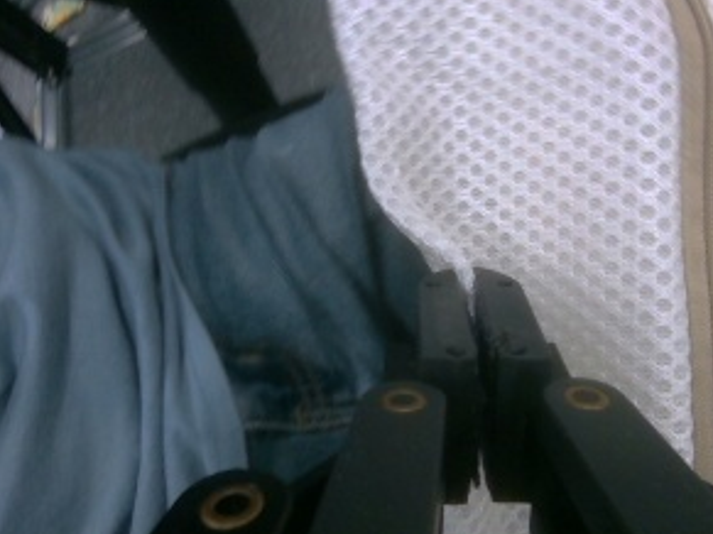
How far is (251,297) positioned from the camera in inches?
9.28

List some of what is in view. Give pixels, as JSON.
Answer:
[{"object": "beige zipper", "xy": [709, 229]}]

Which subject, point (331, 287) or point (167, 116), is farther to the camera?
point (167, 116)

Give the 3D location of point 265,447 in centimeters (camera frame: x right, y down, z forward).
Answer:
(-3.5, 7.1, 21.4)

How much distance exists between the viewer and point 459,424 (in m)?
0.07

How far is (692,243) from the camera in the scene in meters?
0.10

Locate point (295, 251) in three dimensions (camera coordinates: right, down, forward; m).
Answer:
(-0.027, -0.007, 0.242)

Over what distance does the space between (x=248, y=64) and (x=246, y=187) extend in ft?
0.74

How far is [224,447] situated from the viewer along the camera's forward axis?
200mm

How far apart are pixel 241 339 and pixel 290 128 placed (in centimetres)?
10.6

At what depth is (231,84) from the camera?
44.0cm

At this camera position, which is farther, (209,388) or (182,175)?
(182,175)

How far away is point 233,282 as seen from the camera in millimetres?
238

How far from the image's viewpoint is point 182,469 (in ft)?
0.64

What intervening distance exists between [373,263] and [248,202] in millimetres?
64

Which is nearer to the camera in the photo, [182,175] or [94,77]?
[182,175]

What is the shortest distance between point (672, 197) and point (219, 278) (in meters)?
0.19

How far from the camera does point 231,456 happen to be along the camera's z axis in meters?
0.20
